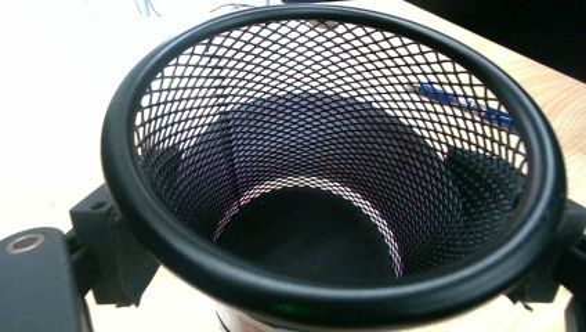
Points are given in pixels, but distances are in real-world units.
dist the point at <44, 179> to the point at <62, 206>: 0.032 metres
the point at <107, 32> distance from viewpoint: 0.371 metres
relative depth the point at <528, 71> wrt the point at <53, 35>: 0.071 metres
the point at <528, 71> to the point at <43, 33> dist: 0.635 metres
the point at <33, 223> z-depth: 0.182 metres
farther item, the point at <43, 33> vs the point at <44, 179>: the point at <43, 33>
depth reading for the point at <62, 206>: 0.193 metres
